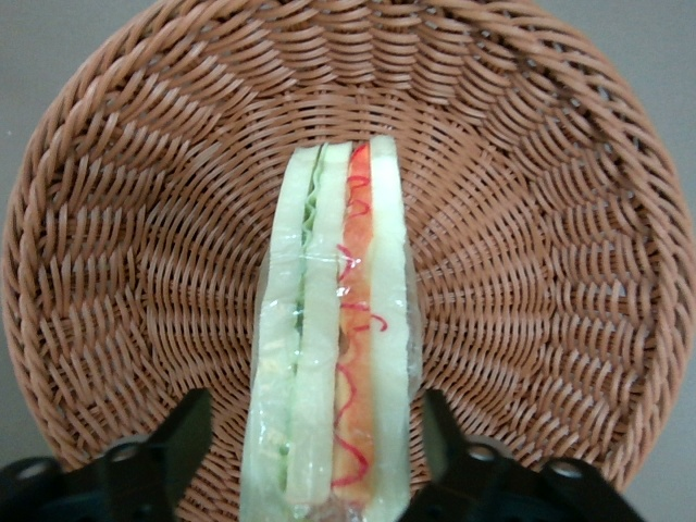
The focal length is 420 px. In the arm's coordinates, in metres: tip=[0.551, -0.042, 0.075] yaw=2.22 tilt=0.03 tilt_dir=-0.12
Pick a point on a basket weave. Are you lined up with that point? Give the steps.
Basket weave: pixel (522, 216)
Spot straight below the gripper: (319, 401)
Error right in the image: about 0.097 m
Error up in the image: about 0.067 m
Image right, in the arm's axes = (cos(yaw), sin(yaw)) = (cos(2.22), sin(2.22)) = (-0.605, 0.797)
Image up, in the arm's axes = (-sin(yaw), cos(yaw)) = (-0.797, -0.605)
Move = error right * image right + error up * image up = 0.097 * (-0.605, 0.797) + 0.067 * (-0.797, -0.605) = (-0.112, 0.037) m
Goal = tip + move = (0.551, -0.042) + (-0.112, 0.037) = (0.439, -0.005) m
Length of the move = sqrt((-0.112)^2 + 0.037^2) = 0.118 m
Lined up (within 0.02 m)? 0.118 >= 0.02, so no
